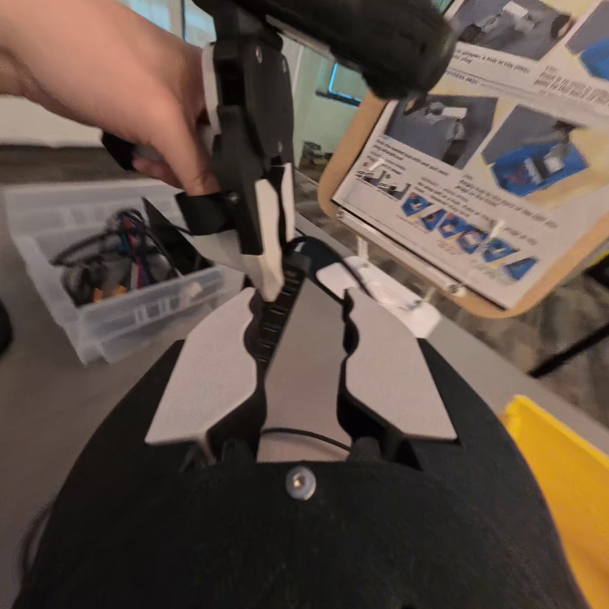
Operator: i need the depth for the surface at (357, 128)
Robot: 15.1in.
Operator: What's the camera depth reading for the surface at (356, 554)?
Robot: 1.6in.
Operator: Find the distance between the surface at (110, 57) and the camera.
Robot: 4.2in.
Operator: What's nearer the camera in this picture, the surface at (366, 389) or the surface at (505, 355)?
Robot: The surface at (366, 389).
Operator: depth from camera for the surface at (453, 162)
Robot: 12.8in.
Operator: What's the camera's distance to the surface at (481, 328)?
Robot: 72.2in.
